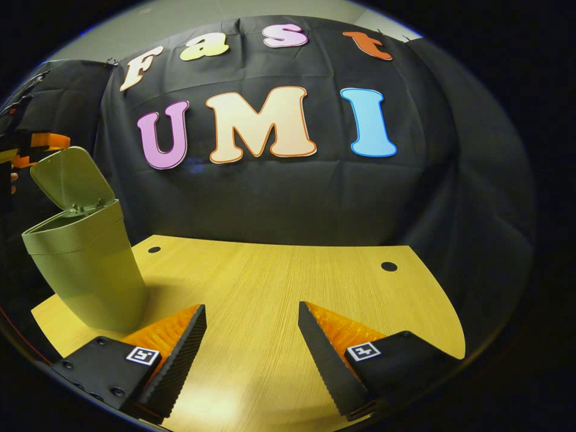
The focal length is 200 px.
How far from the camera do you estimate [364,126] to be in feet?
1.738

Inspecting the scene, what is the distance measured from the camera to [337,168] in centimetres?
57.9

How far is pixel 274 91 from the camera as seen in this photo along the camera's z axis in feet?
1.677

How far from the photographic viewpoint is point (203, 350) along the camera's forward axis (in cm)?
23.5

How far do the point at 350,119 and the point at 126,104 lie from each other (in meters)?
0.982

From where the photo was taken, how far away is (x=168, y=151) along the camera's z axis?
57.8 centimetres

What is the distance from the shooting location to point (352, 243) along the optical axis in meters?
0.676

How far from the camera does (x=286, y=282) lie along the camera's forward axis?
1.494 ft

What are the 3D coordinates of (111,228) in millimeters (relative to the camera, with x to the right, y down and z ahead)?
(-322, 25, 241)

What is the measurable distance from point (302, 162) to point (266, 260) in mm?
357

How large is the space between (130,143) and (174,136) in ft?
0.861

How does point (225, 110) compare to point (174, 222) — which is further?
point (174, 222)

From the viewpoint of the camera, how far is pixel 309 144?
0.558 m

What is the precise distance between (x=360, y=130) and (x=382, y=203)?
285mm

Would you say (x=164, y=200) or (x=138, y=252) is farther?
(x=164, y=200)

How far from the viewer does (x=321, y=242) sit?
0.682 meters

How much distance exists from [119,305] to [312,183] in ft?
2.058

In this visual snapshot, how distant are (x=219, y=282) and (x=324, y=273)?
28.1 cm

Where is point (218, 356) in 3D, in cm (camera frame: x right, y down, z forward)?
(-10.5, 27.6, 22.8)

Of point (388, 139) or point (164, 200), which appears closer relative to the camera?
point (388, 139)

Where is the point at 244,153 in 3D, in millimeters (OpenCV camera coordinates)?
(-133, -228, 572)
